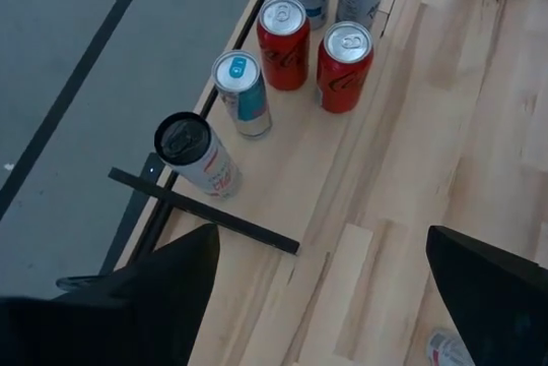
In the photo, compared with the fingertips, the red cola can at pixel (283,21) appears higher.
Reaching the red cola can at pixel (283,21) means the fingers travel 3.3 centimeters left, 10.5 centimeters up and 32.4 centimeters forward.
